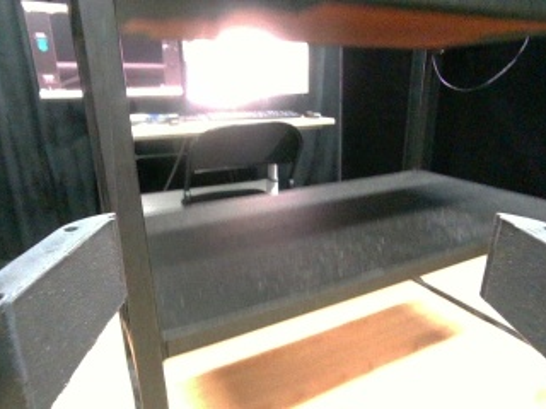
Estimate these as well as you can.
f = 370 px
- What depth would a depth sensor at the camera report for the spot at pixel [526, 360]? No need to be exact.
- about 14 inches
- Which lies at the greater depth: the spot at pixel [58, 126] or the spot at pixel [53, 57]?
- the spot at pixel [58, 126]
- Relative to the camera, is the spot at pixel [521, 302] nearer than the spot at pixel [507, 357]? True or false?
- true
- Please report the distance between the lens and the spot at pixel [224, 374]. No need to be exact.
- about 14 inches
